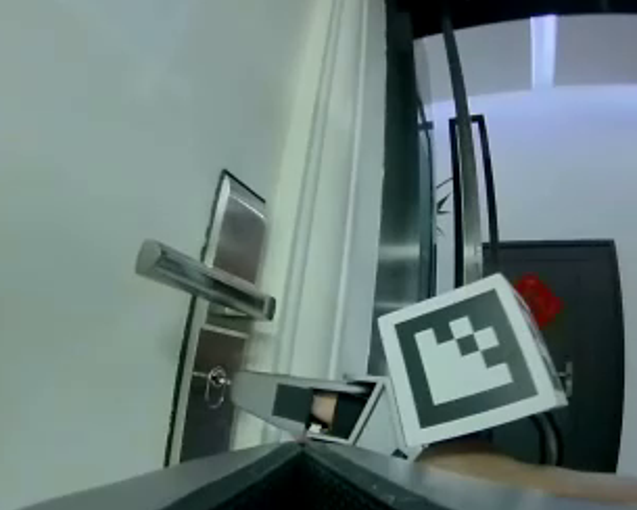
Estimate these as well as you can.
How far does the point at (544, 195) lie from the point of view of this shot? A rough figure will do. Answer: It's about 313 cm away.
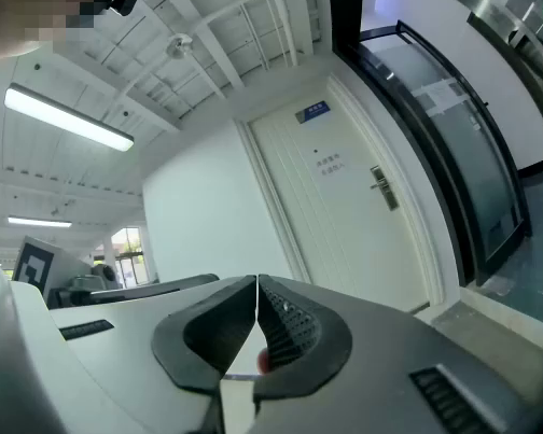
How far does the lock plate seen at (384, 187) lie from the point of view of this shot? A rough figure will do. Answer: It's about 103 cm away.
